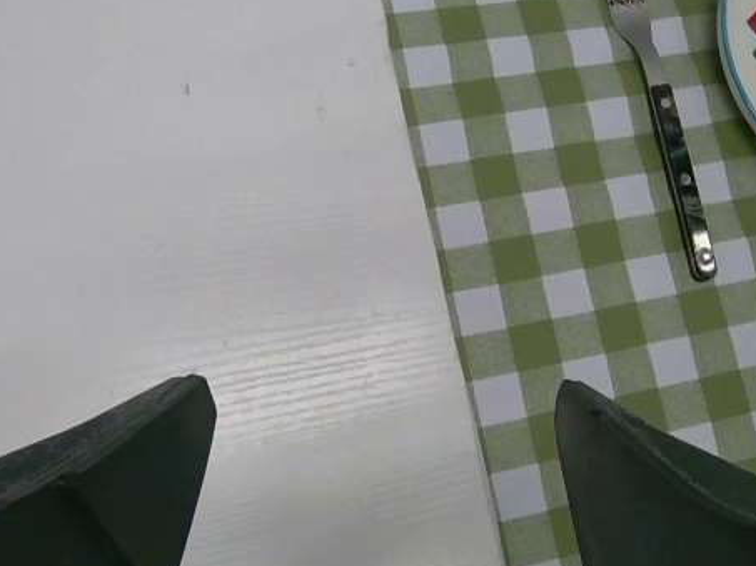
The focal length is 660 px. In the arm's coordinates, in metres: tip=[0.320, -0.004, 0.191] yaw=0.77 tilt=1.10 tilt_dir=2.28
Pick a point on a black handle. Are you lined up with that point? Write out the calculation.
Black handle: pixel (663, 102)
Where the gripper would land if lowered straight down: (352, 422)
Error right in the picture ≈ 0.173 m
Error up in the picture ≈ 0.184 m
Picture right, in the arm's axes = (cos(yaw), sin(yaw)) = (cos(0.77), sin(0.77)) = (0.718, 0.696)
Picture up, in the arm's axes = (-sin(yaw), cos(yaw)) = (-0.696, 0.718)
Move = error right · picture right + error up · picture up = 0.173 · (0.718, 0.696) + 0.184 · (-0.696, 0.718) = (-0.004, 0.253) m
Target = tip + move = (0.320, -0.004) + (-0.004, 0.253) = (0.316, 0.249) m
Length of the move = √((-0.004)² + 0.253²) = 0.253 m
Lined up (within 0.02 m)? 0.253 ≥ 0.02, so no
